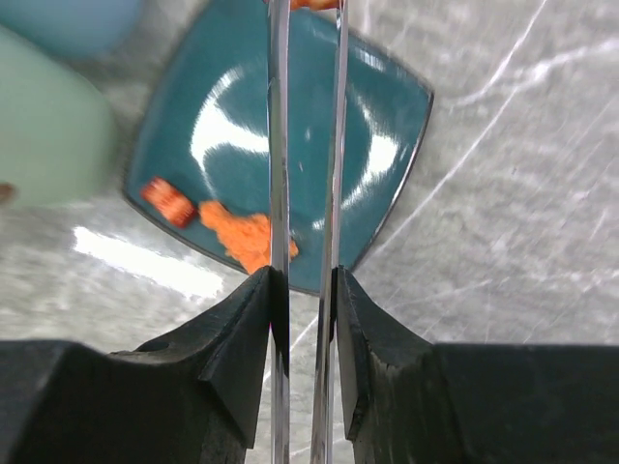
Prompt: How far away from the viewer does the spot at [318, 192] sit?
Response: 10.9 in.

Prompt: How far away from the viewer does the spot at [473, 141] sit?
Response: 11.7 in.

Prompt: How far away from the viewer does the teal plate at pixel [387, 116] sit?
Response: 10.7 in.

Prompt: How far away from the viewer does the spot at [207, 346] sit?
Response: 2.9 in.

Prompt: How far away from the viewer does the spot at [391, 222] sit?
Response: 11.7 in.

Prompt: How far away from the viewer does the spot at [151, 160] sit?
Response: 10.4 in.

